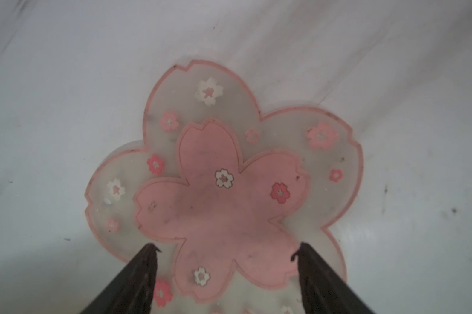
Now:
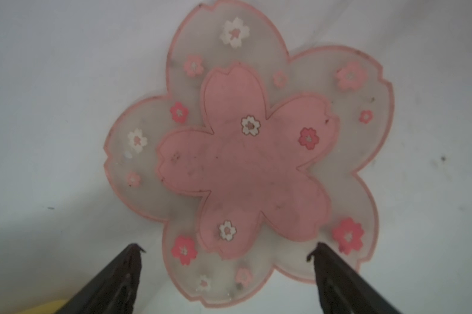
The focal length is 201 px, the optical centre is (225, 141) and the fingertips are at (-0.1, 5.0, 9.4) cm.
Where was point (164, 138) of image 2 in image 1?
[142, 187]
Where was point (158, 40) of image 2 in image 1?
[137, 95]
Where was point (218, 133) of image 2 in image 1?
[193, 184]
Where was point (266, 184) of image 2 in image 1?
[239, 235]
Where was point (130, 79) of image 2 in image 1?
[111, 131]
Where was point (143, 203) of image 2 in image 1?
[121, 248]
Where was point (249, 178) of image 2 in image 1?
[223, 228]
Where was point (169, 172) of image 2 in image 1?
[147, 220]
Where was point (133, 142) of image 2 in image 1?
[112, 190]
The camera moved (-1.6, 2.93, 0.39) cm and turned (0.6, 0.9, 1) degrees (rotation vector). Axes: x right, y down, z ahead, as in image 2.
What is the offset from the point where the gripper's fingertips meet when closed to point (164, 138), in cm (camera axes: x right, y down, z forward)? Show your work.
Match in image 1: (142, 187)
Lens distortion: small
Without the rotation = (142, 187) rotated by (-0.6, -0.9, -1) degrees = (139, 191)
Disparity in y = 191 - 138 = 53 px
Pixels from centre = 191 - 141 = 50 px
Depth = (focal length × move down - pixels from centre × move ahead) / disparity = (201 × 2.93 - 50 × 0.39) / 53 = (588.93 - 19.5) / 53 = 569.43 / 53 = 10.7 cm
Right of the camera = (x - centre x) × depth / focal length = (164 - 225) × 10.7 / 201 = -3.2 cm
Down from the camera = (y - centre y) × depth / focal length = (138 - 141) × 10.7 / 201 = -0.2 cm
From the fingertips = (right, down, depth) - fingertips = (-3.2, -0.2, 10.7) - (-0.1, 5.0, 9.4) = (-3.1, -5.2, 1.3) cm
Between the fingers? no
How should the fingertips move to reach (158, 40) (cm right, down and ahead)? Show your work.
Match in image 1: (137, 95)
Lens distortion: small
Without the rotation = (137, 95) rotated by (-0.6, -0.9, -1) degrees = (133, 98)
Disparity in y = 98 - 40 = 58 px
Pixels from centre = 98 - 141 = -43 px
Depth = (focal length × move down - pixels from centre × move ahead) / disparity = (201 × 2.93 - (-43) × 0.39) / 58 = (588.93 - (-16.77)) / 58 = 605.7 / 58 = 10.4 cm
Right of the camera ≈ -3.4 cm
Down from the camera ≈ -4.9 cm
From the fingertips = (right, down, depth) - fingertips = (-3.4, -4.9, 10.4) - (-0.1, 5.0, 9.4) = (-3.3, -9.9, 1.0) cm
Between the fingers? no
